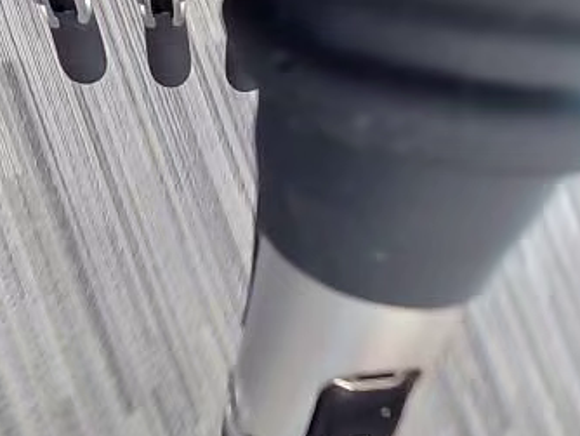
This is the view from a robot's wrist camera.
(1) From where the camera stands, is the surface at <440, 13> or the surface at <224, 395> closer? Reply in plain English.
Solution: The surface at <440, 13> is nearer.
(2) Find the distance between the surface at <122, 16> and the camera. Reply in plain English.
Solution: Estimated at 26.0 inches.
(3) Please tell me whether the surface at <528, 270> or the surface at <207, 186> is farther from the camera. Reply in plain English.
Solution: The surface at <528, 270> is further.
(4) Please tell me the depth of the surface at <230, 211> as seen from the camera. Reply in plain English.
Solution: About 28.8 inches from the camera.
